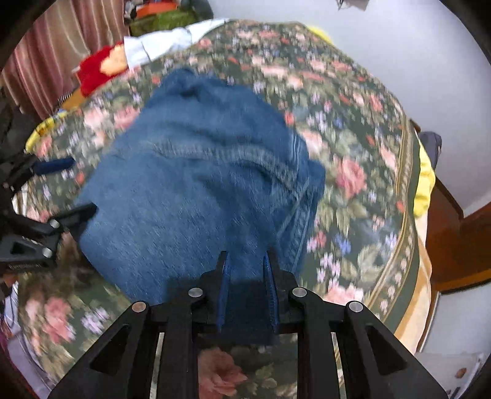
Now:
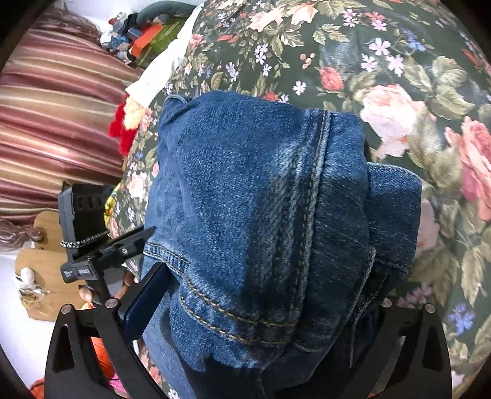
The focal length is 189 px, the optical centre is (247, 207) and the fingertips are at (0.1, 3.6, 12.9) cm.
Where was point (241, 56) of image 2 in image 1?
[242, 80]
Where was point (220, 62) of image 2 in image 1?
[225, 74]
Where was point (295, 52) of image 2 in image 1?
[278, 100]
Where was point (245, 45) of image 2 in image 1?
[249, 75]
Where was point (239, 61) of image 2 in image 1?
[239, 82]
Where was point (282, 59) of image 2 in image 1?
[269, 98]
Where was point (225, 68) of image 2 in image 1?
[226, 79]
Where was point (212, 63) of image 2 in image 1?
[217, 69]
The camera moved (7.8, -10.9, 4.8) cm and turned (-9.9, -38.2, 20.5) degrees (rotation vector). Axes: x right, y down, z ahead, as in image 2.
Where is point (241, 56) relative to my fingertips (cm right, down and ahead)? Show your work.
Match in image 1: (242, 80)
Lens distortion: too large to triangulate
Estimated depth ≈ 16.4 cm
Right of the camera ≈ -0.7 cm
Down from the camera ≈ -17.1 cm
Offset = (right, down, depth) - fingertips = (-0.7, -17.1, 16.4) - (0.1, 3.6, 12.9) = (-0.8, -20.7, 3.5) cm
Would closing now pinch that exact spot? no
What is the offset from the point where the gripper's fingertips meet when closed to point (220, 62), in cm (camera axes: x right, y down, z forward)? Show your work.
Match in image 1: (225, 74)
Lens distortion: too large to triangulate
Estimated depth ≈ 19.5 cm
Right of the camera ≈ -3.5 cm
Down from the camera ≈ -19.2 cm
Offset = (right, down, depth) - fingertips = (-3.5, -19.2, 19.5) - (0.1, 3.6, 12.9) = (-3.6, -22.8, 6.6) cm
Would closing now pinch that exact spot? no
